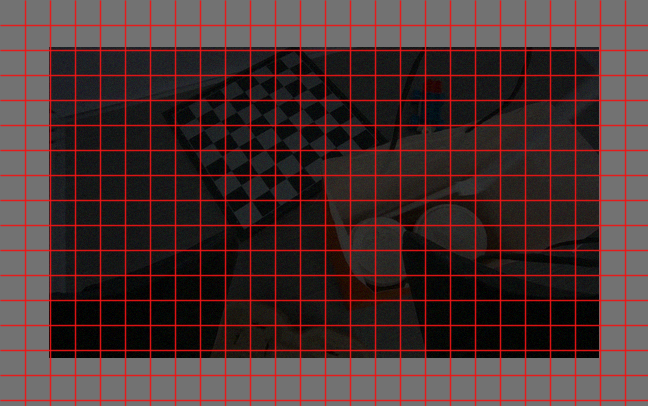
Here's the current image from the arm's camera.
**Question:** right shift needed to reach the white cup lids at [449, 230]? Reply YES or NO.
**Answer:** YES.

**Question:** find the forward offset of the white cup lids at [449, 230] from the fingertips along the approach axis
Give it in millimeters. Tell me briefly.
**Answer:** 118 millimeters or so.

